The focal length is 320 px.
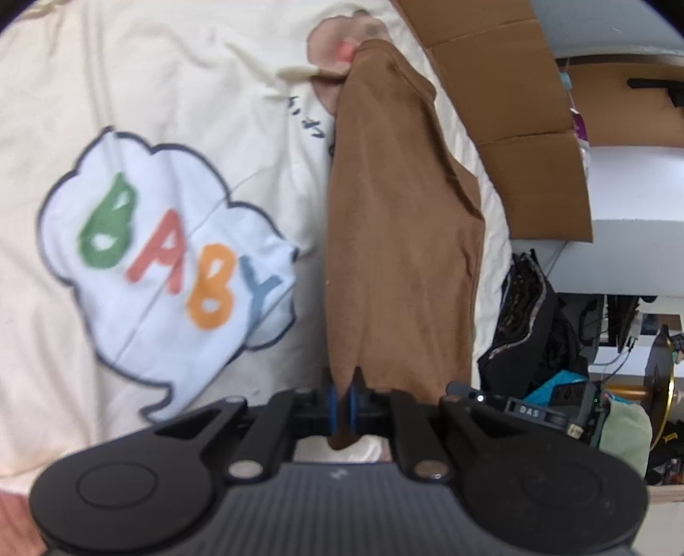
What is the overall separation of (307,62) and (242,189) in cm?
13.0

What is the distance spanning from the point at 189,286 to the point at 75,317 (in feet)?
0.201

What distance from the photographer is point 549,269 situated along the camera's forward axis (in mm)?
565

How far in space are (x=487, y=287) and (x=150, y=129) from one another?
49.3 cm

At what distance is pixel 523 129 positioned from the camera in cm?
41.6

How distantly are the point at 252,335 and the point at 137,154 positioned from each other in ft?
0.390

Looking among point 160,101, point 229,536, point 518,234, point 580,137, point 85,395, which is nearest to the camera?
point 229,536

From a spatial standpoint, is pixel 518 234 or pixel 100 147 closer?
pixel 100 147

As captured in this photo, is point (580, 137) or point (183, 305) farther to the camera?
point (580, 137)

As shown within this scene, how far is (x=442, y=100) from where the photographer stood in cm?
40.5

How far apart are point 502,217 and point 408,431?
1.830 feet

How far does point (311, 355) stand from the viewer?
0.209m

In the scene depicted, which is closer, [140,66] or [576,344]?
[140,66]

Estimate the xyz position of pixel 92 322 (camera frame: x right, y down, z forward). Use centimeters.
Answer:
(-11.0, 1.2, 10.8)

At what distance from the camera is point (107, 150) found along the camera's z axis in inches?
4.33

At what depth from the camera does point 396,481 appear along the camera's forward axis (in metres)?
0.056

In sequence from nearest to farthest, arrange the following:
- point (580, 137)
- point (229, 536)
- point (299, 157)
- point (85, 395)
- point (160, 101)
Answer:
1. point (229, 536)
2. point (85, 395)
3. point (160, 101)
4. point (299, 157)
5. point (580, 137)

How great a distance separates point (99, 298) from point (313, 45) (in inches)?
9.82

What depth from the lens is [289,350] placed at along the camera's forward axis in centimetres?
19.5

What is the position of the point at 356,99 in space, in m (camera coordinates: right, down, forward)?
(0.013, -0.156, 0.217)

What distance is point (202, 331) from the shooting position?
14.8cm

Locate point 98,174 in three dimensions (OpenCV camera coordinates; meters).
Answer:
(-0.114, -0.057, 0.109)

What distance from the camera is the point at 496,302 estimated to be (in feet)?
1.620
